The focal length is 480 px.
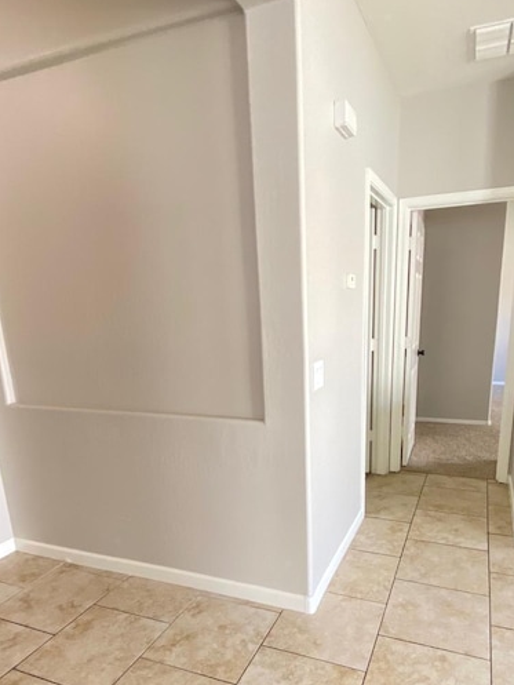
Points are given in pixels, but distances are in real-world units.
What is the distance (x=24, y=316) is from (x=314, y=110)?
1724 mm

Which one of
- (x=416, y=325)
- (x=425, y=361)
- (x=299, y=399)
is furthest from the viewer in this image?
(x=425, y=361)

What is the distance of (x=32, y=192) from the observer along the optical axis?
8.31 ft

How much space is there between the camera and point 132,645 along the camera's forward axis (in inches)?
75.6

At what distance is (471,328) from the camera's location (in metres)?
5.40

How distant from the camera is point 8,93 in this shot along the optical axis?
8.38ft

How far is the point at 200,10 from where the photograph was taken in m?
2.10

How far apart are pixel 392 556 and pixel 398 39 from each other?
284 centimetres

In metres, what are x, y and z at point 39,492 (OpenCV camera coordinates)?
(-1.25, 0.88, 2.74)

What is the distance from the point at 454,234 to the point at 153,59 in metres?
4.10

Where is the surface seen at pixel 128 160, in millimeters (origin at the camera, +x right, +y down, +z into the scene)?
(-532, -732, 2285)

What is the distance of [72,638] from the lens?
2.00 m

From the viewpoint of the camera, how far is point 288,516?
2.06 metres

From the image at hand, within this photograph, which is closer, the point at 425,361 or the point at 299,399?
the point at 299,399

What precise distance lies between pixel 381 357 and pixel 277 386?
1.94 m

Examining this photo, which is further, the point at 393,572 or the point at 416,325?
the point at 416,325

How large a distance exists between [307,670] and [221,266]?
1.69 metres

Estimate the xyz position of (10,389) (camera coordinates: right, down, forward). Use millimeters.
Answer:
(-1361, 291, 2767)

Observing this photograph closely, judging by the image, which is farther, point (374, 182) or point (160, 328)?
point (374, 182)

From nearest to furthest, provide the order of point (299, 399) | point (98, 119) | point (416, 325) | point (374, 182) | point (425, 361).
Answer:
point (299, 399)
point (98, 119)
point (374, 182)
point (416, 325)
point (425, 361)

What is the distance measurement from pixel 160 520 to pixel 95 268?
1260 millimetres

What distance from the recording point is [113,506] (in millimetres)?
2500

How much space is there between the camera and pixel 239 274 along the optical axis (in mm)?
2113
